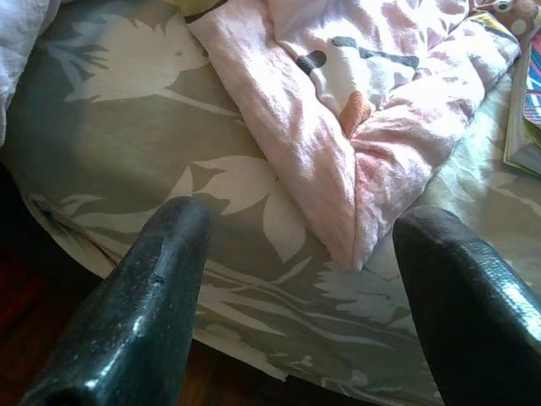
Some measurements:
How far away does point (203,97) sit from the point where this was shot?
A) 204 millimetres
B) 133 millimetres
A
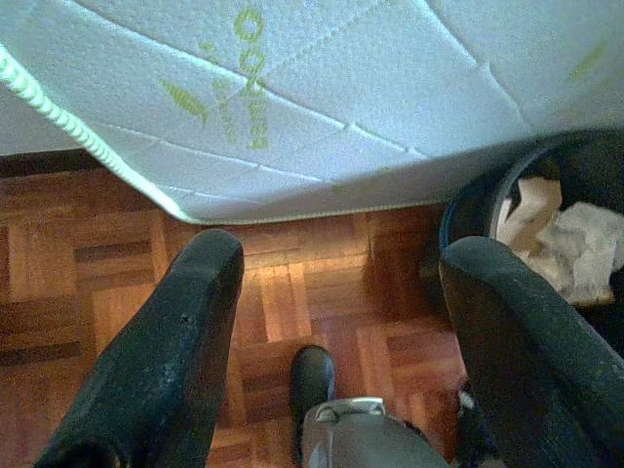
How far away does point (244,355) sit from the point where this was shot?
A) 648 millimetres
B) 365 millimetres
A
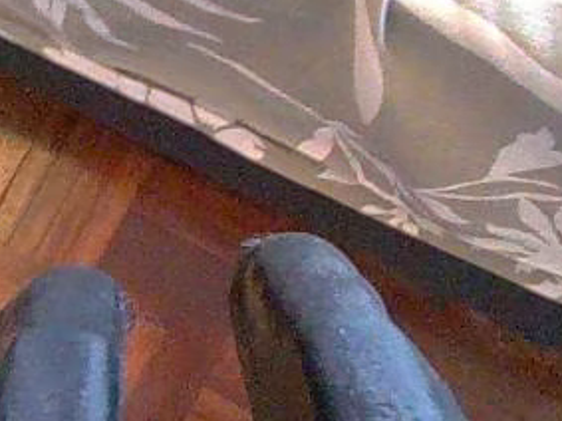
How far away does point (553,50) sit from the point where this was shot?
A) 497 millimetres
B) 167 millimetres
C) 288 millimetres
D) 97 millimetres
C
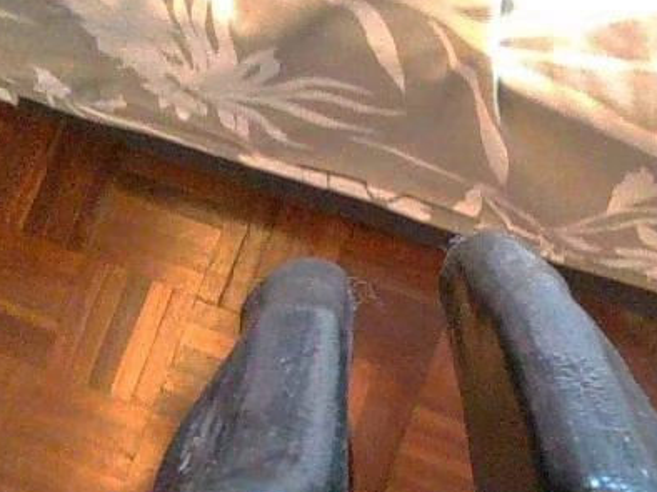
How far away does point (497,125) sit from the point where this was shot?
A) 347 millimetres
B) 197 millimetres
A
